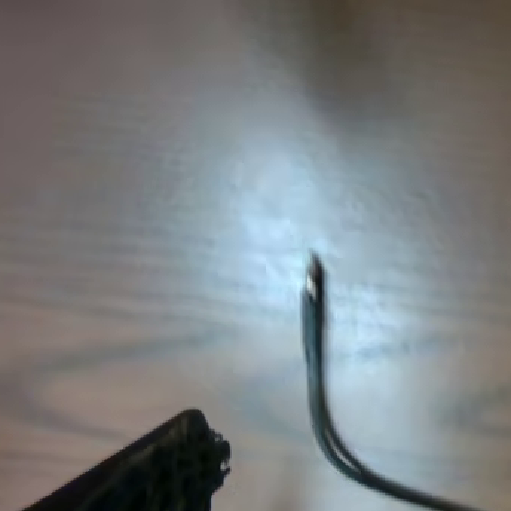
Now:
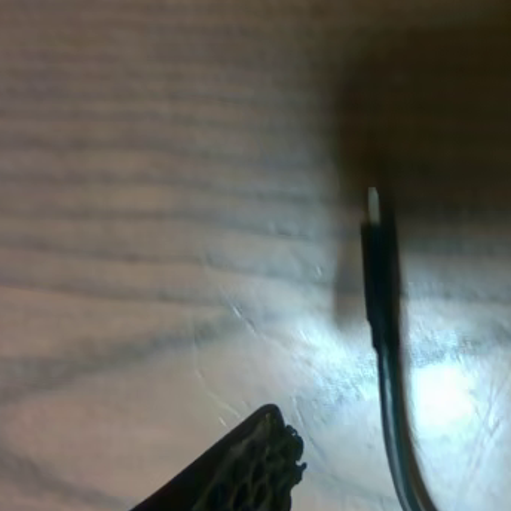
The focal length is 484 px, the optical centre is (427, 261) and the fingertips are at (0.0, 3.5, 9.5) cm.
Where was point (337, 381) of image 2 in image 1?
[284, 367]
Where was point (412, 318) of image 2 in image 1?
[333, 336]
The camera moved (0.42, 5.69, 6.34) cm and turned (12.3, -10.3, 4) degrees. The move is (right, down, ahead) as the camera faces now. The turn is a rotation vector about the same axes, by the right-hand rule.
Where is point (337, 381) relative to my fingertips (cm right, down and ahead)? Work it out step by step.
Same point in image 1: (284, 367)
Lens distortion: small
Corrected for the turn = (284, 367) rotated by (-12.3, 10.3, -4) degrees = (380, 485)
Shift in y = 485 − 381 = 104 px
Pixels from centre = 485 − 261 = 224 px
Depth = (focal length × move down − pixels from centre × move ahead) ÷ shift = (484 × 5.69 − 224 × 6.34) ÷ 104 = (2753.96 − 1420.16) ÷ 104 = 1333.8 ÷ 104 = 12.8 cm
Right of the camera = (x − centre x) × depth ÷ focal length = (337 − 427) × 12.8 ÷ 484 = -2.4 cm
Down from the camera = (y − centre y) × depth ÷ focal length = (381 − 261) × 12.8 ÷ 484 = 3.2 cm
From the fingertips = (right, down, depth) − fingertips = (-2.4, 3.2, 12.8) − (0.0, 3.5, 9.5) = (-2.4, -0.3, 3.3) cm
If I closed now, would that point be between the fingertips? no
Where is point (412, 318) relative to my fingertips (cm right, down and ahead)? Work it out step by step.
Same point in image 1: (333, 336)
Lens distortion: small
Corrected for the turn = (333, 336) rotated by (-12.3, 10.3, -4) degrees = (428, 449)
Shift in y = 449 − 318 = 131 px
Pixels from centre = 449 − 261 = 188 px
Depth = (focal length × move down − pixels from centre × move ahead) ÷ shift = (484 × 5.69 − 188 × 6.34) ÷ 131 = (2753.96 − 1191.92) ÷ 131 = 1562.04 ÷ 131 = 11.9 cm
Right of the camera = (x − centre x) × depth ÷ focal length = (412 − 427) × 11.9 ÷ 484 = -0.4 cm
Down from the camera = (y − centre y) × depth ÷ focal length = (318 − 261) × 11.9 ÷ 484 = 1.4 cm
From the fingertips = (right, down, depth) − fingertips = (-0.4, 1.4, 11.9) − (0.0, 3.5, 9.5) = (-0.4, -2.1, 2.4) cm
If I closed now, would that point be between the fingertips? no
